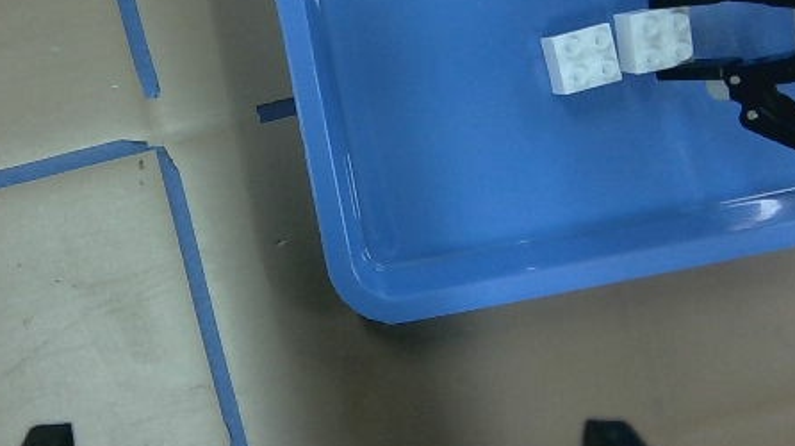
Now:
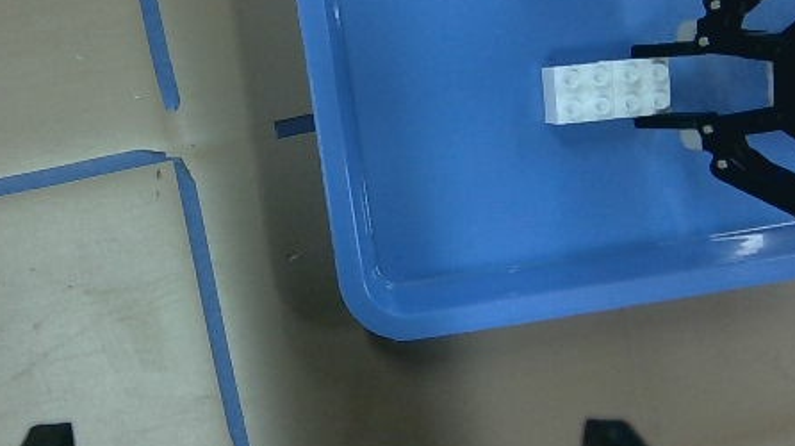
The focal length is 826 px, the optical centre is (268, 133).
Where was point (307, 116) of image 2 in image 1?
[288, 100]
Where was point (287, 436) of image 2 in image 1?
[283, 423]
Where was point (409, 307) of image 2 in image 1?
[400, 290]
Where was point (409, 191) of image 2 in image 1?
[396, 172]
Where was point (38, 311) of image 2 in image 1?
[26, 306]
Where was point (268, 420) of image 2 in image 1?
[263, 407]
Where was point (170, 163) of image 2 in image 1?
[152, 152]
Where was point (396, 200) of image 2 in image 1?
[384, 181]
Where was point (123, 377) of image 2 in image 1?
[115, 369]
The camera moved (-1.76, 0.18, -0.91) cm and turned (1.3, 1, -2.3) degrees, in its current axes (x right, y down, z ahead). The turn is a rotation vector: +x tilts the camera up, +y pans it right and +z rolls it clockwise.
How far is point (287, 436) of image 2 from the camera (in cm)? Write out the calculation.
Match in image 1: (283, 423)
Lens distortion: small
Without the rotation = (283, 423) rotated by (-1.3, -1, 2.3) degrees = (257, 444)
Parallax in x = 257 − 287 = -30 px
Pixels from centre = 257 − 268 = -11 px
Depth = (focal length × move right − pixels from centre × move ahead) / parallax = (826 × (-1.76) − (-11) × (-0.91)) / (-30) = (-1453.76 − 10.01) / (-30) = -1463.77 / (-30) = 48.8 cm
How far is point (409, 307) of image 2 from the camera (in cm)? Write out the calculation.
Match in image 1: (400, 290)
Lens distortion: small
Without the rotation = (400, 290) rotated by (-1.3, -1, 2.3) degrees = (379, 314)
Parallax in x = 379 − 409 = -30 px
Pixels from centre = 379 − 268 = 111 px
Depth = (focal length × move right − pixels from centre × move ahead) / parallax = (826 × (-1.76) − 111 × (-0.91)) / (-30) = (-1453.76 − (-101.01)) / (-30) = -1352.75 / (-30) = 45.1 cm
